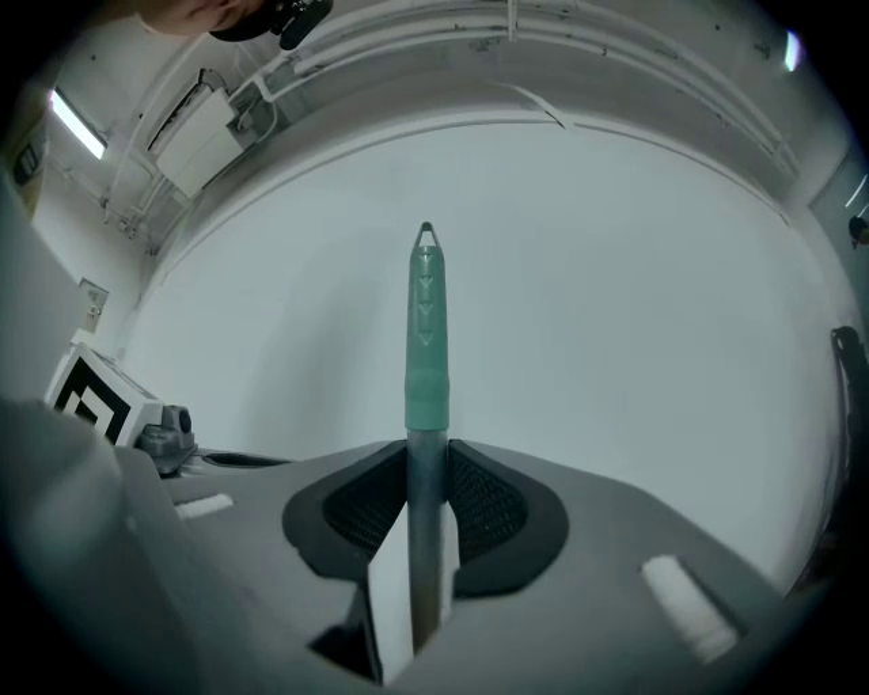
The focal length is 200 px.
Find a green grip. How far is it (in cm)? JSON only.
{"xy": [427, 378], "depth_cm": 9.4}
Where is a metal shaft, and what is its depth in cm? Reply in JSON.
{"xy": [427, 447], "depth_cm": 9.0}
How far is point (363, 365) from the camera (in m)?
0.28
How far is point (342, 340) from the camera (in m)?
0.30
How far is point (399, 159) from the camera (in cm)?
45.6
